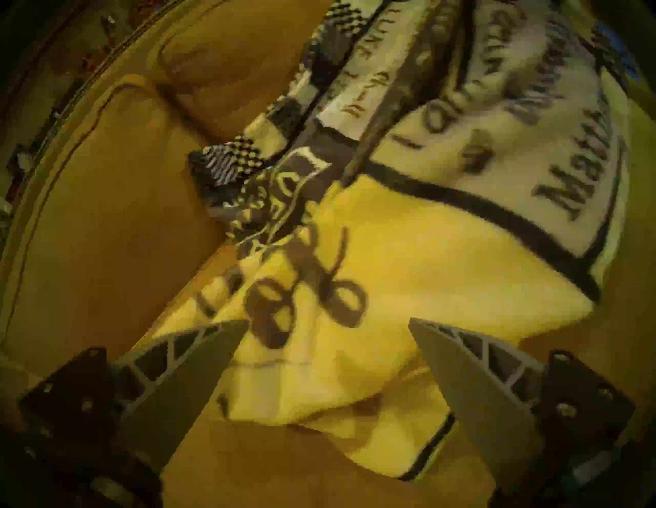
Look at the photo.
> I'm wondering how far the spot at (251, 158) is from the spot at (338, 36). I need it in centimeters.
23.6 cm
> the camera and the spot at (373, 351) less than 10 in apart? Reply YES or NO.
YES
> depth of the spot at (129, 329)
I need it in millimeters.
370 mm
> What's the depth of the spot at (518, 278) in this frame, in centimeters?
12.0 cm
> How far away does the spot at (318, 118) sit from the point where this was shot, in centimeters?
32.8 cm
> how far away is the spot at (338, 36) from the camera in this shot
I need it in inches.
13.5 in
